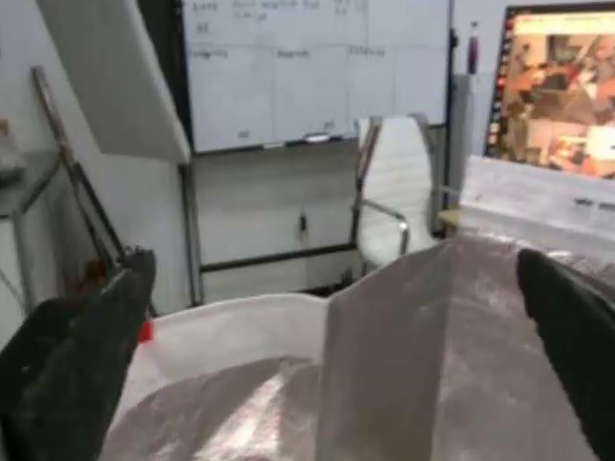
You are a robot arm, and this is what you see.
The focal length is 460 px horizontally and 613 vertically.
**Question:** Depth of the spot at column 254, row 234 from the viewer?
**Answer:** 3.01 metres

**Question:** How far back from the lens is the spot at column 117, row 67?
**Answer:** 1.49 metres

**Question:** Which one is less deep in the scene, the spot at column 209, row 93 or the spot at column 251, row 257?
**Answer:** the spot at column 209, row 93

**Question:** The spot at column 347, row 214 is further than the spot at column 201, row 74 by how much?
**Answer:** 0.68 metres

